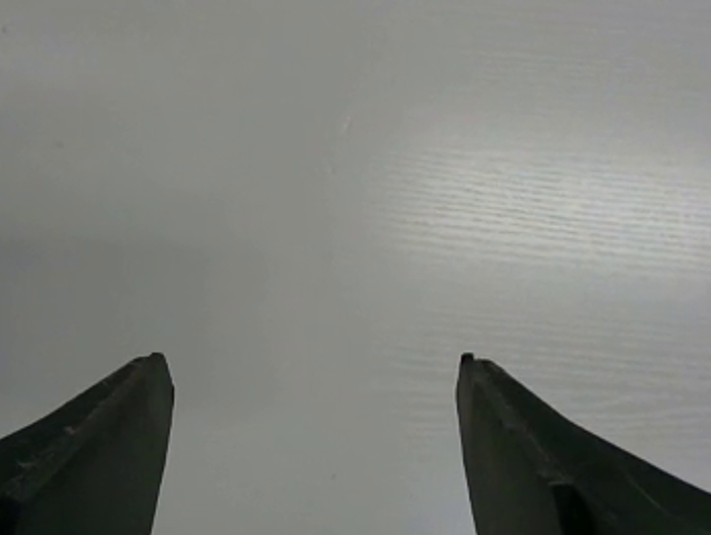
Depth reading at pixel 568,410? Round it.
38 centimeters
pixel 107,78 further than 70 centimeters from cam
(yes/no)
No
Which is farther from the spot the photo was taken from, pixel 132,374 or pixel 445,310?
Pixel 445,310
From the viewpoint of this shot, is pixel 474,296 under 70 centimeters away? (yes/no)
Yes
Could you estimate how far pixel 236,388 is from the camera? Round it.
36 centimeters
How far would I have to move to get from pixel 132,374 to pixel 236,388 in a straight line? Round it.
23 centimeters
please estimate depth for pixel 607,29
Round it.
36 centimeters
